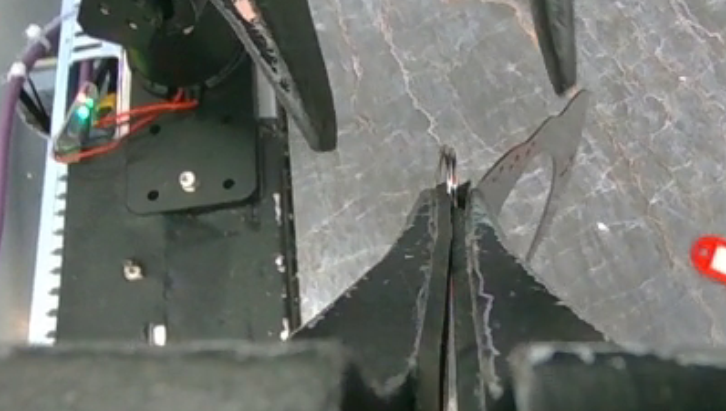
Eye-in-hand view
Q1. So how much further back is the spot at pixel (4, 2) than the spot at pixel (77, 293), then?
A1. 8.5 centimetres

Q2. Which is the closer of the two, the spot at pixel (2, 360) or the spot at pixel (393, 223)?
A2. the spot at pixel (2, 360)

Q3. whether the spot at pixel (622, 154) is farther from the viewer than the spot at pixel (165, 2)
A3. yes

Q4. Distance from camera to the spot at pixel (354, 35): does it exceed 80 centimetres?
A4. no

